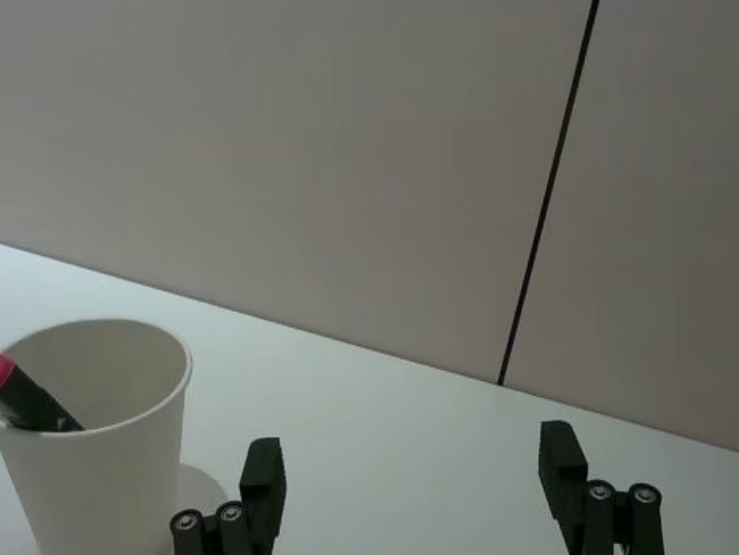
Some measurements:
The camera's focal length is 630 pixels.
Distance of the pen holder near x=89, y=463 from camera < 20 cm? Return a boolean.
false
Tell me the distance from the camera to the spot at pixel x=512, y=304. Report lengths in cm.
55.1 cm
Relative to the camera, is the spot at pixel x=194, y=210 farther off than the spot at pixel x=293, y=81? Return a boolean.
true
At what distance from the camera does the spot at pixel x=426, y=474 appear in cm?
48.5 cm
